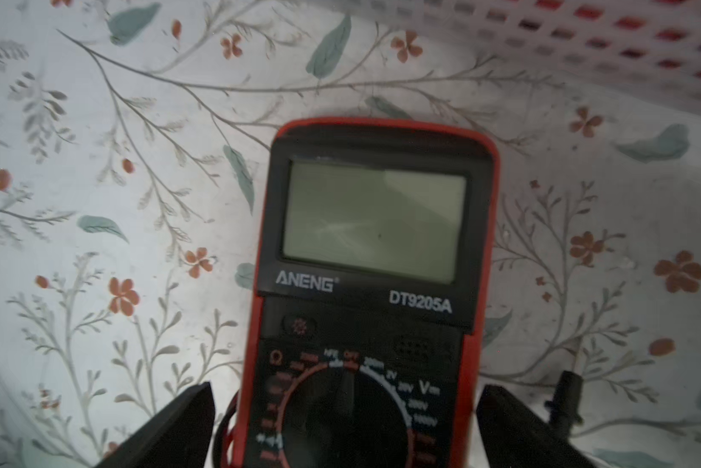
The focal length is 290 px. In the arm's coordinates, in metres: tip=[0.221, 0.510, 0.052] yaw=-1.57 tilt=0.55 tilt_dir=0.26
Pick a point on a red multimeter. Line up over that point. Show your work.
Red multimeter: pixel (365, 336)
Spot straight below the gripper: (351, 397)
Gap right in the image ≈ 0.004 m
Gap up in the image ≈ 0.019 m
Image right, in the arm's axes = (cos(yaw), sin(yaw)) = (cos(-1.57), sin(-1.57)) = (0.001, -1.000)
Image up, in the arm's axes = (-sin(yaw), cos(yaw)) = (1.000, 0.001)
Move = gap right * image right + gap up * image up = 0.004 * (0.001, -1.000) + 0.019 * (1.000, 0.001) = (0.019, -0.004) m
Target = tip + move = (0.221, 0.510) + (0.019, -0.004) = (0.240, 0.506) m
Distance to move = sqrt(0.019^2 + (-0.004)^2) = 0.019 m
Lined up before moving (within 0.02 m)? 0.019 < 0.02, so yes
